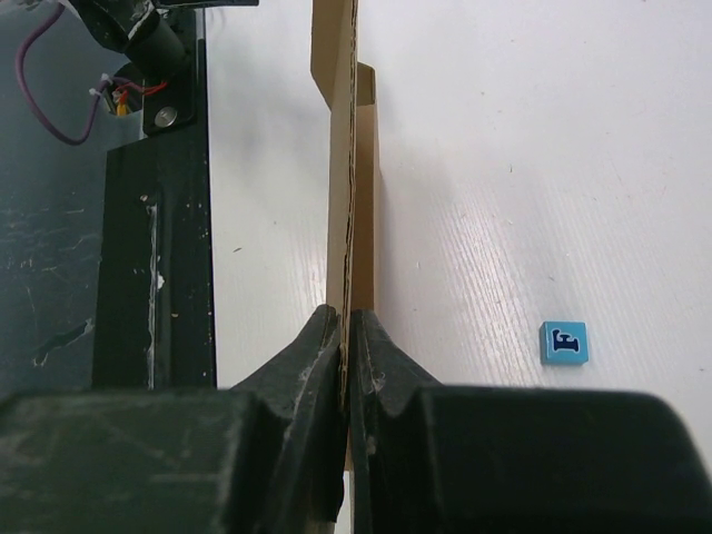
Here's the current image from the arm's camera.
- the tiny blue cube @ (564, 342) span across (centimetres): 3.1
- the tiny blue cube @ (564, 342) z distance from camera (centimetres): 31.7
